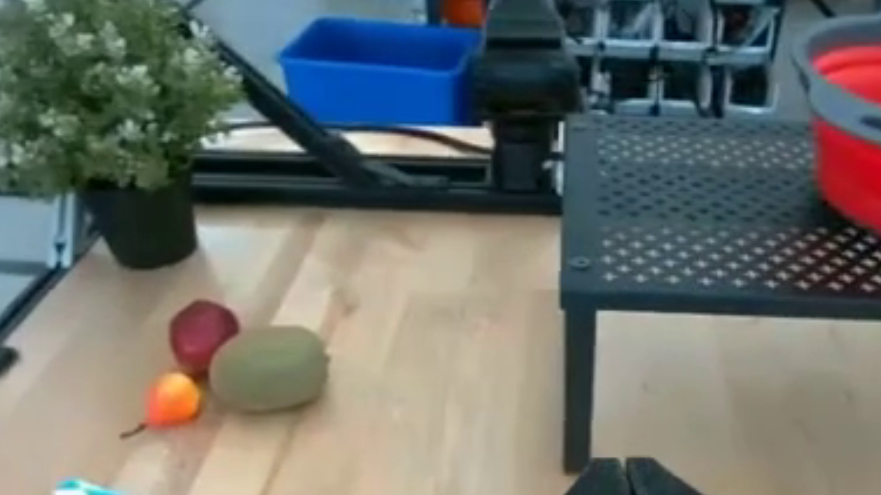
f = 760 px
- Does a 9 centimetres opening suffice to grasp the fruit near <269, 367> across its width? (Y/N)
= Y
